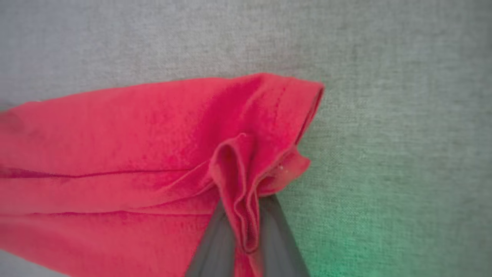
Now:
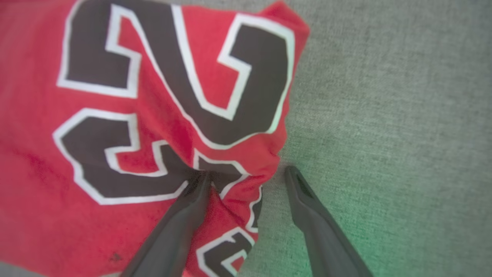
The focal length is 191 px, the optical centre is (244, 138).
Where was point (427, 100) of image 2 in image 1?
[431, 110]
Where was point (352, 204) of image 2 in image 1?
[370, 230]
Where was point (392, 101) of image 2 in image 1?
[394, 117]
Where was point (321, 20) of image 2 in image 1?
[304, 48]
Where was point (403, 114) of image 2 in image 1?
[408, 129]
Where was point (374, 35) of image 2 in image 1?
[361, 53]
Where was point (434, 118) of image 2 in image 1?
[443, 128]
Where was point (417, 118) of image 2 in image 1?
[424, 130]
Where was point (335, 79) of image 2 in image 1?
[329, 105]
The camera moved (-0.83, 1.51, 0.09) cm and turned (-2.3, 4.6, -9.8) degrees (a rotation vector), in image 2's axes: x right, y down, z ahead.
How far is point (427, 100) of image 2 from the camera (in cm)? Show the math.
Same point in image 1: (431, 110)
Lens distortion: too large to triangulate
Depth ~ 8.3 cm
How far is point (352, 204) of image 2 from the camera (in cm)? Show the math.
Same point in image 1: (370, 230)
Lens distortion: small
Without the rotation = (370, 230) rotated by (2.3, -4.6, 9.8) degrees = (332, 234)
Disparity in y = 234 - 204 = 30 px
Pixels from centre = 234 - 138 = 96 px
Depth = (focal length * move down - pixels from centre * move ahead) / disparity = (191 * 1.51 - 96 * 0.09) / 30 = (288.41 - 8.64) / 30 = 279.77 / 30 = 9.3 cm
